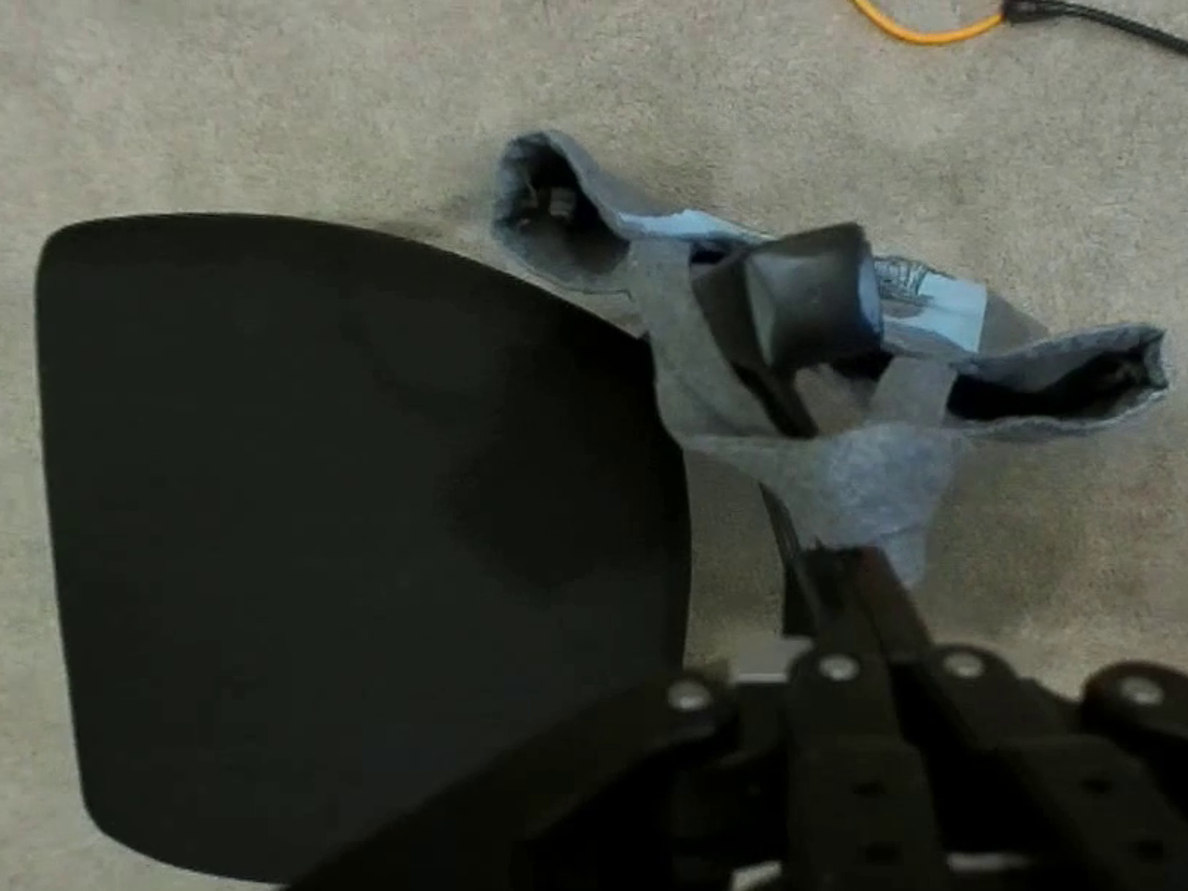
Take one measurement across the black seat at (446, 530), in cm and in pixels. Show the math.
True size ≈ 42.5 cm
Opposite edges: (53, 561), (688, 512)
Size in the image = √((688 - 53)² + (561 - 512)²) = 637 px
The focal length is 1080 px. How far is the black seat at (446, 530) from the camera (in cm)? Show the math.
Depth = focal length × true size / size in the image = 1080 × 42.5 / 637 = 72.1 cm
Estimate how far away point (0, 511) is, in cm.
127.0
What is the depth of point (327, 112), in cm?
109.6
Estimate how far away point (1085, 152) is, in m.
0.992
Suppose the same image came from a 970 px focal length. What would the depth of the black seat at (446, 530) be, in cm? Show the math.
Depth = focal length × true size / size in the image = 970 × 42.5 / 637 = 64.7 cm
